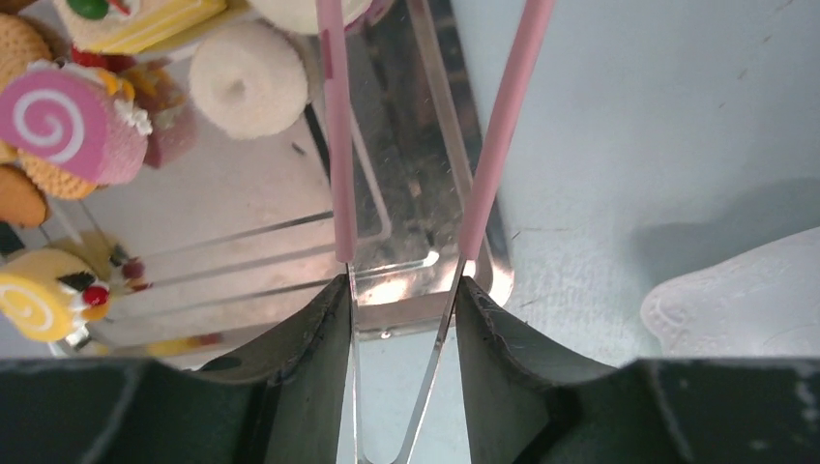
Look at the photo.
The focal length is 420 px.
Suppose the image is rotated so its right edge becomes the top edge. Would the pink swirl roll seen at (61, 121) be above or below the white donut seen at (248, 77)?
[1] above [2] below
[2] below
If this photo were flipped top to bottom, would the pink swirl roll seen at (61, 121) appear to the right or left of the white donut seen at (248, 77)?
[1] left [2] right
[1] left
